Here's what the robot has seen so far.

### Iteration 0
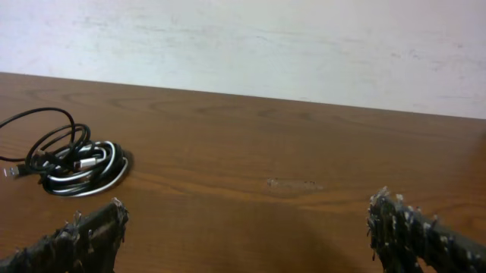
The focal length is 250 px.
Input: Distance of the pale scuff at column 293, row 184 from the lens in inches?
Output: 14.1 inches

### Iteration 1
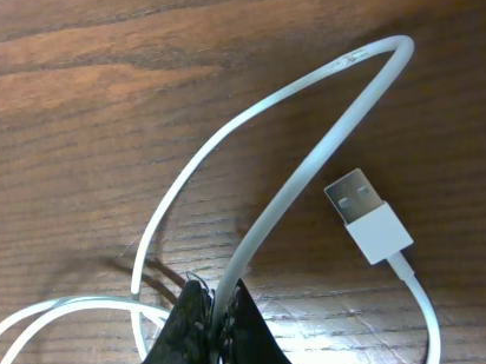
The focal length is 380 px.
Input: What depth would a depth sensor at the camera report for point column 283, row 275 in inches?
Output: 4.9 inches
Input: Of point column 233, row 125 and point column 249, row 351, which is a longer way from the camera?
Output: point column 233, row 125

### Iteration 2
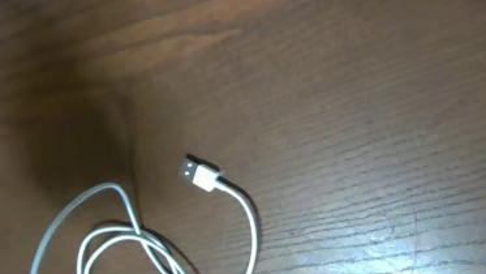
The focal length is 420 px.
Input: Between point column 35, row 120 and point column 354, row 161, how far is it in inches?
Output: 9.4 inches
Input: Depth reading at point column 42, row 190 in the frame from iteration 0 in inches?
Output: 12.5 inches
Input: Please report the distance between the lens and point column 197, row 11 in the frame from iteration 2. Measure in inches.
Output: 10.7 inches
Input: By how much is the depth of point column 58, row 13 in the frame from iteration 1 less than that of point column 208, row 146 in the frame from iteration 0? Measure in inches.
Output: 11.2 inches
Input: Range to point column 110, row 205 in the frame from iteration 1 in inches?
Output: 5.4 inches
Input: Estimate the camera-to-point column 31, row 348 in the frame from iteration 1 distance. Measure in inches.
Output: 5.7 inches
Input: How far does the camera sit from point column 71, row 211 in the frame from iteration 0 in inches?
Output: 11.5 inches
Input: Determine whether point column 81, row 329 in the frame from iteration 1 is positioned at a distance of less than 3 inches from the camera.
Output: no
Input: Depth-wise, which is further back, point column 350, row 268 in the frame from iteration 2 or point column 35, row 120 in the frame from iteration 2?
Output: point column 35, row 120 in the frame from iteration 2
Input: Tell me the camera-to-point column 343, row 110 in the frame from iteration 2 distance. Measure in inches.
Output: 9.6 inches
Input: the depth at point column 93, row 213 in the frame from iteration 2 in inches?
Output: 12.8 inches
